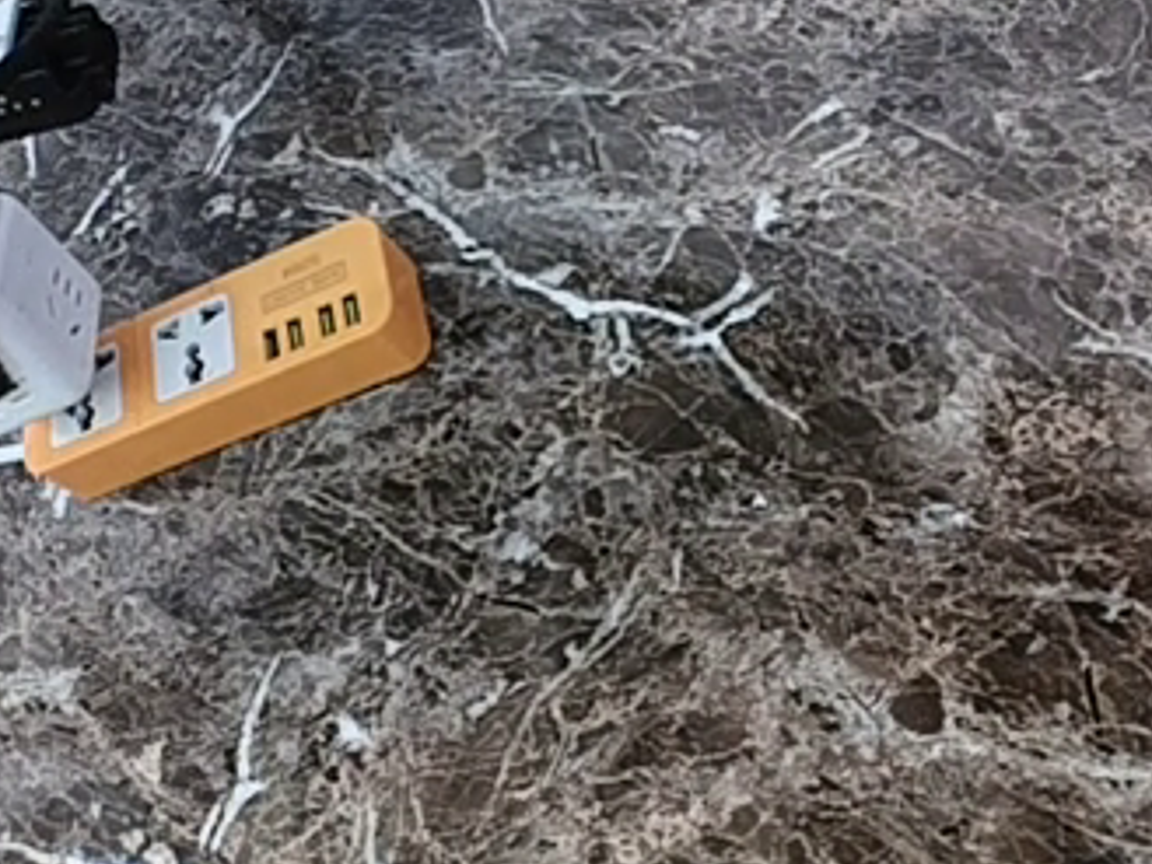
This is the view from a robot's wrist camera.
Gust hitting the orange power strip on its centre-facing side: would it move left or right in the photo? Answer in JSON. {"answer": "left"}
If this image were projected onto a see-through screen, is the orange power strip on the left or right for viewers behind the screen? Answer in JSON. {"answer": "right"}
